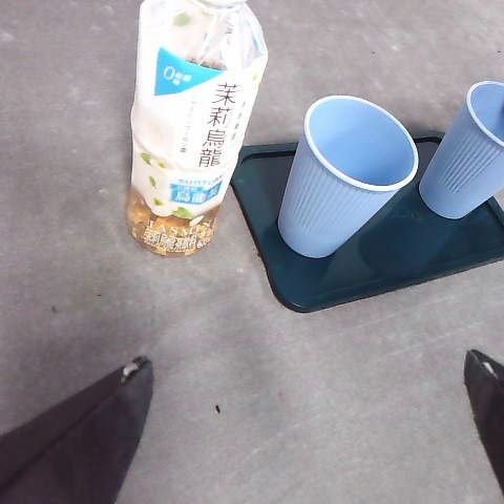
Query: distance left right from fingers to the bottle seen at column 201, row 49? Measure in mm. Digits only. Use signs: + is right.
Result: -54
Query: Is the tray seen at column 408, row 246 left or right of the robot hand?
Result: right
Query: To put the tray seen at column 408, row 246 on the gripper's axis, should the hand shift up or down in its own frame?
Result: down
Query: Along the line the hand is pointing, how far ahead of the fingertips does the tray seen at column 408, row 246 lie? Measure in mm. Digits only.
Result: 296
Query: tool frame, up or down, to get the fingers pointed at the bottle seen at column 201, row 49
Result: up
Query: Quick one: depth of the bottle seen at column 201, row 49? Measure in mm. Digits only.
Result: 230
